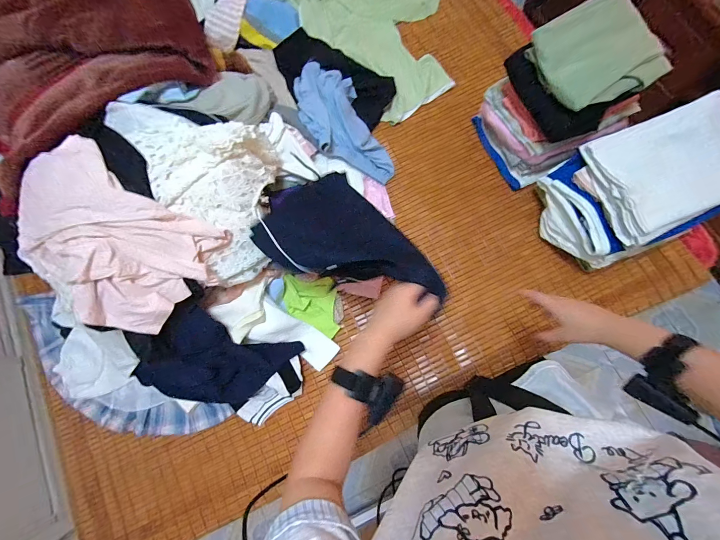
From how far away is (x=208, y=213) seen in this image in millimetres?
598

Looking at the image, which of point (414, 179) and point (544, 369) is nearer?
point (544, 369)

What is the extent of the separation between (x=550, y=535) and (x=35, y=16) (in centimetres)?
122.8

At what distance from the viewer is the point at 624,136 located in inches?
24.90

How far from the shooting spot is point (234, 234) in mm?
625

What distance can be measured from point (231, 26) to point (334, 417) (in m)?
1.082

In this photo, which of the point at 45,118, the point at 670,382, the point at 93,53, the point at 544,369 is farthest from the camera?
the point at 93,53

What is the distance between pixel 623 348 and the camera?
40.9 centimetres

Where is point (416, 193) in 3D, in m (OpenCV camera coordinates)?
(0.164, -0.221, 0.878)

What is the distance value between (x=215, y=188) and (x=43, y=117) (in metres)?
0.411

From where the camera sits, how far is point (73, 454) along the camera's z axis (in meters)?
0.760

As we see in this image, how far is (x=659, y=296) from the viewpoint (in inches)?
32.51

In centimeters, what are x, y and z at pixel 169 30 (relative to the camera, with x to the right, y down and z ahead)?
(-41.9, -52.5, 66.6)

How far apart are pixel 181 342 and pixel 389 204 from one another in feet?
2.017

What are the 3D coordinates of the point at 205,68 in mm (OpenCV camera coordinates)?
(-370, -484, 727)

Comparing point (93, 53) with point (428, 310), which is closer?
point (428, 310)

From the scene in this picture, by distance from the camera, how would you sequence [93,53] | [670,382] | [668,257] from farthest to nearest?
[668,257], [93,53], [670,382]

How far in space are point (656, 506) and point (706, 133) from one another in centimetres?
84.2

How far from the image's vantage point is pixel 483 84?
0.962 meters

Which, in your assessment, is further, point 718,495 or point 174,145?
point 174,145

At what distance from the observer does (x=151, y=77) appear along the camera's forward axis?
690 millimetres

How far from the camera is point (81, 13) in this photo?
0.657m

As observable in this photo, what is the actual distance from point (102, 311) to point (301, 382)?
17.07 inches
